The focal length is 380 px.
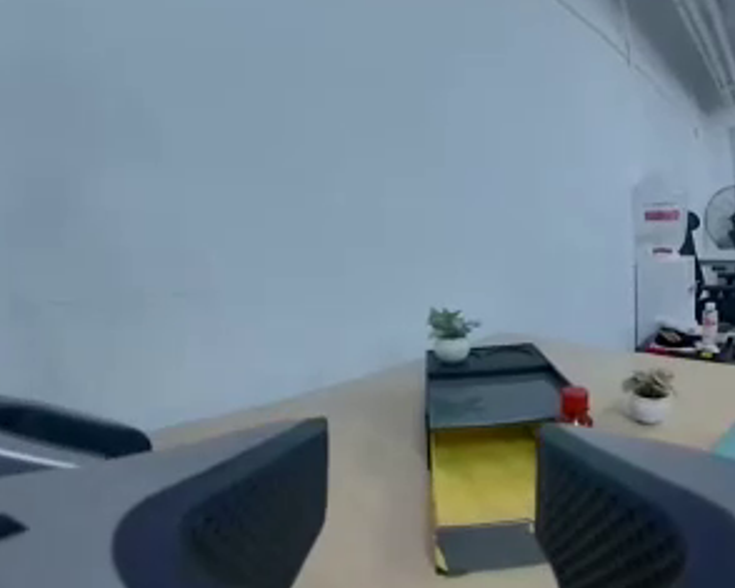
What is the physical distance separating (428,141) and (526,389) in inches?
27.68

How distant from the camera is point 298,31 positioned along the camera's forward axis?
2.378 ft

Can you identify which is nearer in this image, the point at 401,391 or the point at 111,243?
the point at 111,243

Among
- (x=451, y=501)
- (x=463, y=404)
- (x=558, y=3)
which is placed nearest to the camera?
(x=451, y=501)

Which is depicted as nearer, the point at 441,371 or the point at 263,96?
the point at 441,371

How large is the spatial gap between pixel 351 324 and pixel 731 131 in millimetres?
5782

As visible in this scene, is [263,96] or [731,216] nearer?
[263,96]

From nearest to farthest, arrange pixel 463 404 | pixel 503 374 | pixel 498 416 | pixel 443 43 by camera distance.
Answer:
pixel 498 416 → pixel 463 404 → pixel 503 374 → pixel 443 43

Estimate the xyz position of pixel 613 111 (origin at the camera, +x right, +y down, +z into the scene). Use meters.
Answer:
(1.368, -1.004, 1.672)

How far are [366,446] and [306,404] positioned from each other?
0.200 meters

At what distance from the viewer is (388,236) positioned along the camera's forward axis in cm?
89.4

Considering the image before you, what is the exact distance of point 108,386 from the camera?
23.67 inches

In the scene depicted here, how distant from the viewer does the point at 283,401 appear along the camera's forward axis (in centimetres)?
73.0

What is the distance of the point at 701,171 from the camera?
326.6cm

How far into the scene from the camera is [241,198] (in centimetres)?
70.1

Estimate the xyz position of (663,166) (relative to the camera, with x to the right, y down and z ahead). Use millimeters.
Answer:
(2252, -929, 2232)

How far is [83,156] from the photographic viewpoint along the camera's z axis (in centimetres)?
54.8

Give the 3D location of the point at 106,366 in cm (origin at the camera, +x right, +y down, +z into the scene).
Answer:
(-44.5, 13.2, 59.7)

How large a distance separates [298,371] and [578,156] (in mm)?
1451

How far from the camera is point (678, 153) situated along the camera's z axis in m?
2.565

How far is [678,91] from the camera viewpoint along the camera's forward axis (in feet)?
8.956

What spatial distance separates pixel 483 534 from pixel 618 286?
6.110ft

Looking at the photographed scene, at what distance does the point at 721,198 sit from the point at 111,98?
5.522 metres
